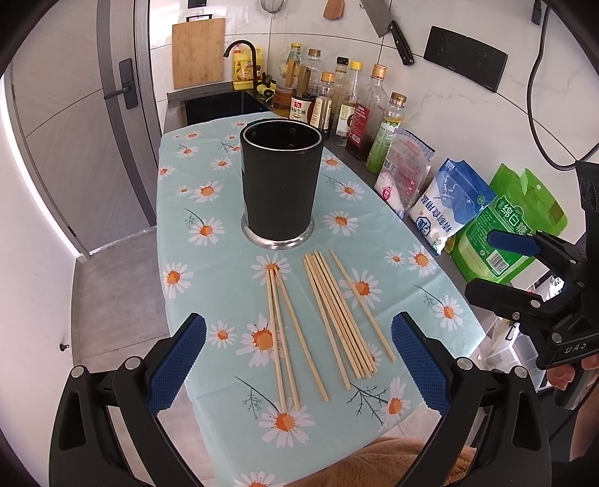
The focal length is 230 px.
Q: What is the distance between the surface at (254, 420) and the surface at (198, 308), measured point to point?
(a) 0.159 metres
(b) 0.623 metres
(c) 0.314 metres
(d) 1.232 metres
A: a
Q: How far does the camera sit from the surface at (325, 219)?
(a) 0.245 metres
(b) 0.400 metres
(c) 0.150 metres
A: b
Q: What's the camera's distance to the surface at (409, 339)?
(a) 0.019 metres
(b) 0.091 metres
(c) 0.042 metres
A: b
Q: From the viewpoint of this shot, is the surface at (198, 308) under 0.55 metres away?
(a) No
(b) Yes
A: b
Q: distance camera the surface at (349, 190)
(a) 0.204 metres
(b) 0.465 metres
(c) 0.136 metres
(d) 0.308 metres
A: b
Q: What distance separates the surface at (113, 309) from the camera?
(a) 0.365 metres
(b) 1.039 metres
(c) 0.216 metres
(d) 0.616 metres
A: b
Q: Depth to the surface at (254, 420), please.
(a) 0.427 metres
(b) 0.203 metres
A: b
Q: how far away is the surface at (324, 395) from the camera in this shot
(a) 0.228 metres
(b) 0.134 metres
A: a
